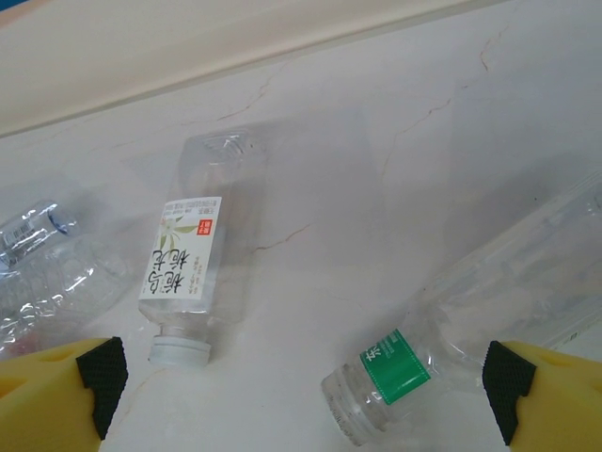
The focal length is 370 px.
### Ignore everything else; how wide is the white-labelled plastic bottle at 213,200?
0.076 m

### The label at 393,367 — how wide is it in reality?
0.026 m

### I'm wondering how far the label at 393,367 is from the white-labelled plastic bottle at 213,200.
0.174 m

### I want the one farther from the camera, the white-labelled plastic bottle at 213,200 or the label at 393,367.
the white-labelled plastic bottle

